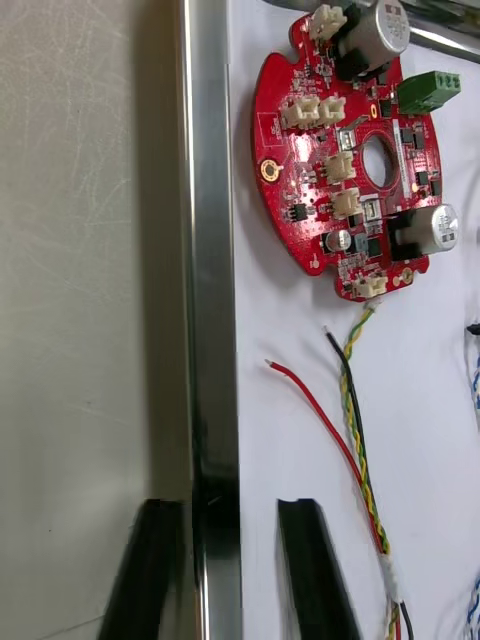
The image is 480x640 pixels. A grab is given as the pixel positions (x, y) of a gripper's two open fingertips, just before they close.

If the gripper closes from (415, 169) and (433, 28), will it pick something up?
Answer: Yes

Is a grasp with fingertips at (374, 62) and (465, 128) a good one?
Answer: No

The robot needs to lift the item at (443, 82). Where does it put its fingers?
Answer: [[420, 52], [420, 139]]

